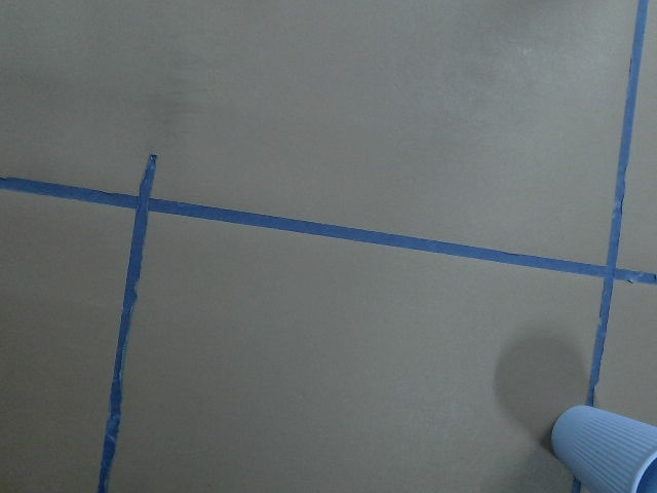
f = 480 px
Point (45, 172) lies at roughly 35 cm from the camera.
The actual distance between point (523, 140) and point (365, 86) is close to 14 cm.
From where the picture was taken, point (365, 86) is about 39 cm away.
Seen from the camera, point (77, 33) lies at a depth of 35 cm.
